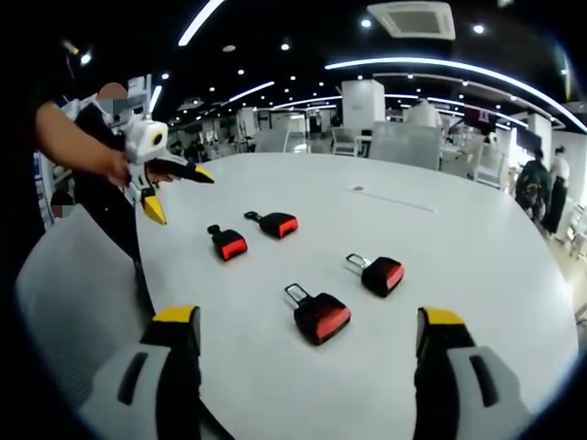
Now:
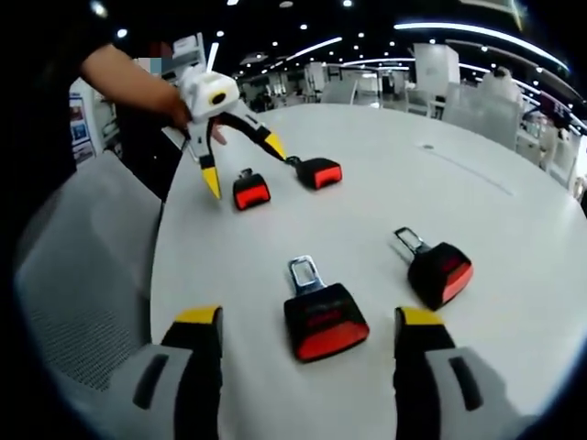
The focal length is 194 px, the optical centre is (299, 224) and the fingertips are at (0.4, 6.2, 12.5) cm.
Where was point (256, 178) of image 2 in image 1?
[230, 233]
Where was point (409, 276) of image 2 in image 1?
[362, 282]
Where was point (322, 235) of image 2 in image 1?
[296, 269]
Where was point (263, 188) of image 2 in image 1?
[241, 241]
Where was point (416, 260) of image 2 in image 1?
[364, 272]
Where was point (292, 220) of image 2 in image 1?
[270, 262]
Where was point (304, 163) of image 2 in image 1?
[265, 218]
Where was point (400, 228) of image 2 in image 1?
[349, 255]
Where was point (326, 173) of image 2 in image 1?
[286, 225]
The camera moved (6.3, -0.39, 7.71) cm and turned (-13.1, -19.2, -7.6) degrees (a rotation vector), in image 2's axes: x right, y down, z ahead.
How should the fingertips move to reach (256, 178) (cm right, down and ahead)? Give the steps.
Same point in image 1: (230, 233)
Lens distortion: small
Without the rotation = (230, 233) rotated by (13.1, 19.2, 7.6) degrees = (300, 184)
Shift in x = 300 - 256 = 44 px
Pixels from centre = 300 - 299 = 1 px
Depth = (focal length * move right - pixels from centre * move ahead) / shift = (194 * 6.3 - 1 * 7.71) / 44 = (1222.2 - 7.71) / 44 = 1214.49 / 44 = 27.6 cm
Right of the camera ≈ -6.4 cm
Down from the camera ≈ -6.8 cm
From the fingertips = (right, down, depth) - fingertips = (-6.4, -6.8, 27.6) - (0.4, 6.2, 12.5) = (-6.8, -13.0, 15.1) cm
Would the fingertips close on that exact spot? no
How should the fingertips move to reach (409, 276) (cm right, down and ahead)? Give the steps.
Same point in image 1: (362, 282)
Lens distortion: too large to triangulate
Depth by eye ≈ 13.9 cm
Right of the camera ≈ 9.2 cm
Down from the camera ≈ 4.3 cm
From the fingertips = (right, down, depth) - fingertips = (9.2, 4.3, 13.9) - (0.4, 6.2, 12.5) = (8.8, -1.9, 1.4) cm
Would the fingertips close on that exact spot? no
